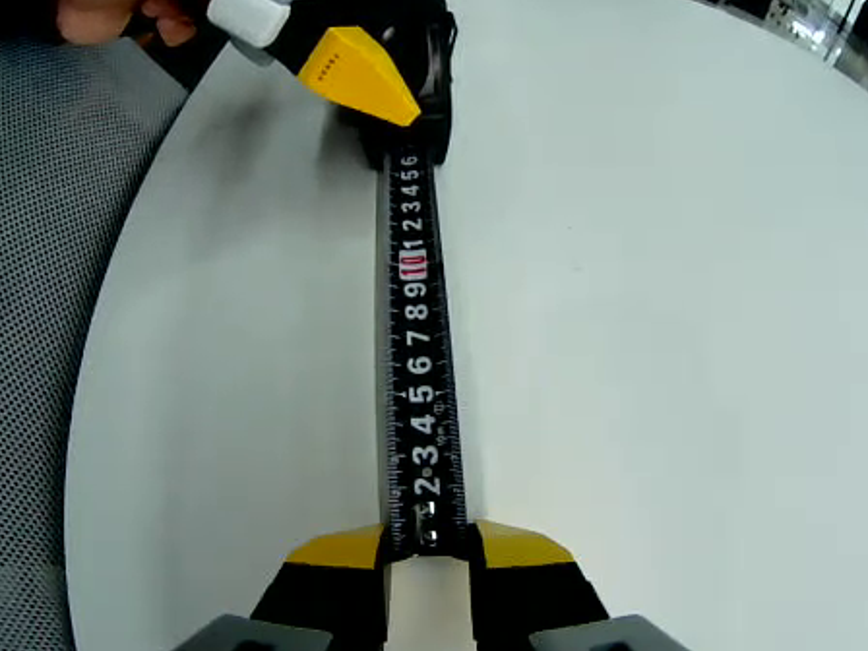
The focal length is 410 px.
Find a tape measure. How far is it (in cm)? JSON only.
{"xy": [427, 506], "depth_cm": 11.6}
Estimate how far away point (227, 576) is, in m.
0.12
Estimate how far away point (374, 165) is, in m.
0.19
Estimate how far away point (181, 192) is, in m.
0.20
